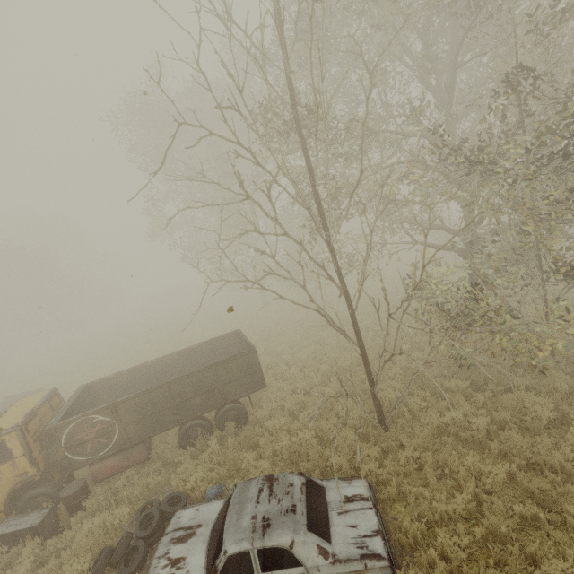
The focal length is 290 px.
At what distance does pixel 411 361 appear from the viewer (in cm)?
1103

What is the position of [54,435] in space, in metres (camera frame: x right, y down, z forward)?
(-7.14, 4.55, 8.80)

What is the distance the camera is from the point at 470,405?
750 centimetres

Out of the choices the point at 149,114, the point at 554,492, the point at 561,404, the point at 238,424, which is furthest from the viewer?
the point at 149,114

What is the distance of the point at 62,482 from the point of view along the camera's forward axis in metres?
8.71

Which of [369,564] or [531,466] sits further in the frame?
[531,466]

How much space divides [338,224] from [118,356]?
19.4 m

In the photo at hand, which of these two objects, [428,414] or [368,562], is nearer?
[368,562]

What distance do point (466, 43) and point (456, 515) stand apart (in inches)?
572

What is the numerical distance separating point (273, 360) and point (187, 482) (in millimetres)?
6171

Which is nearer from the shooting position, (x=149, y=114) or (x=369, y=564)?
(x=369, y=564)

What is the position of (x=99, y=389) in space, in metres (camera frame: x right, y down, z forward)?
(-6.80, 3.72, 10.38)

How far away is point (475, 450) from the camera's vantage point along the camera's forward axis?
263 inches

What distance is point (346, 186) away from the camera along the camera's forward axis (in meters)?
6.43

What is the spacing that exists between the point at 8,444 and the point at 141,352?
1361 cm

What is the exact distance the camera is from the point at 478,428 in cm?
699

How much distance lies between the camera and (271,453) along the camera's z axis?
8047 mm

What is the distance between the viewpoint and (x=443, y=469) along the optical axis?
6.23 metres

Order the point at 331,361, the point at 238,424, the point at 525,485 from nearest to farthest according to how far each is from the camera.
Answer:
1. the point at 525,485
2. the point at 238,424
3. the point at 331,361

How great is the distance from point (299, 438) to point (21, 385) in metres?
22.4

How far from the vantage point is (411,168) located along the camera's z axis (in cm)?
770

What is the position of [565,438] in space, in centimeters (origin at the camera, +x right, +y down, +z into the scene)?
(600, 326, 618)

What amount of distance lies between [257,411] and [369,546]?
539 centimetres
